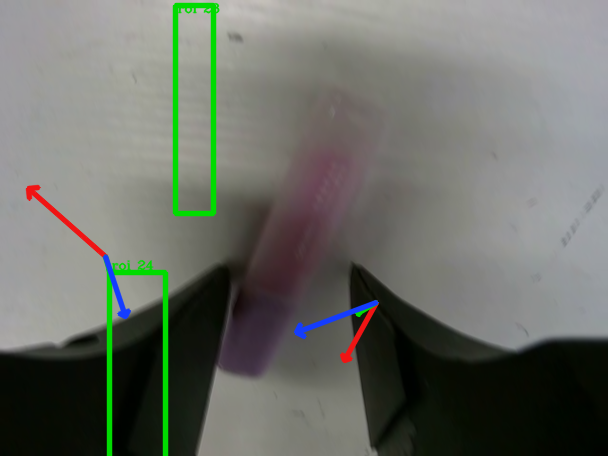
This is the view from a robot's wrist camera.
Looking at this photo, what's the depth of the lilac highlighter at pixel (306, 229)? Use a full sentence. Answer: The distance from the camera to the lilac highlighter at pixel (306, 229) is 13.0 centimeters.
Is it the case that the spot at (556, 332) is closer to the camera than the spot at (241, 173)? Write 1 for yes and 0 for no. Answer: 0
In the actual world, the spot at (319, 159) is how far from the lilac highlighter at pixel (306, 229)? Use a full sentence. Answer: The segment joining the spot at (319, 159) and the lilac highlighter at pixel (306, 229) has a length of 2.5 centimeters.
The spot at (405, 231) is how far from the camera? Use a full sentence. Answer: In camera coordinates, the spot at (405, 231) has a depth of 14.3 centimeters.
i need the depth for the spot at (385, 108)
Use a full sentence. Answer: The distance between the lens and the spot at (385, 108) is 12.1 centimeters.
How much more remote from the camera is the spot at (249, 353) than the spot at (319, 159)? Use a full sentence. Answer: The spot at (249, 353) is farther from the camera than the spot at (319, 159) by 3.0 centimeters.
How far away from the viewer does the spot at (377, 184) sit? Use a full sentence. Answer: From the viewpoint of this photo, the spot at (377, 184) is 13.4 centimeters away.
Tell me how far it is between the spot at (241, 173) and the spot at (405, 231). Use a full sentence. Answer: The Euclidean distance from the spot at (241, 173) to the spot at (405, 231) measures 6.5 centimeters.
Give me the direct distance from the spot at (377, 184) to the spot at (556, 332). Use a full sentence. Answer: The distance separating the spot at (377, 184) and the spot at (556, 332) is roughly 11.8 centimeters.
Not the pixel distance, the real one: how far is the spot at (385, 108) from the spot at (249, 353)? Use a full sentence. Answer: From the spot at (385, 108) to the spot at (249, 353) it is 10.6 centimeters.
